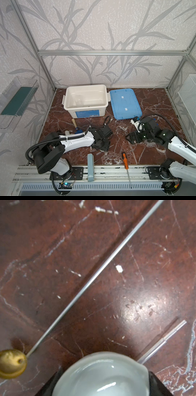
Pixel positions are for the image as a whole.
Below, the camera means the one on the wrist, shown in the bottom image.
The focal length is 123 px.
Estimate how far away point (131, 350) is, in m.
0.102
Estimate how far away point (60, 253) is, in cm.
7.5
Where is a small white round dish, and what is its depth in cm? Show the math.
Pixel: (100, 387)
Edges: (55, 385), (149, 385)
Apparent span = 149 - 55 = 94 px
Actual span: about 6.0 cm
Depth = focal length * actual span / apparent span = 123 * 6.0 / 94 = 7.9 cm
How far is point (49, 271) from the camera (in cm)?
7.6
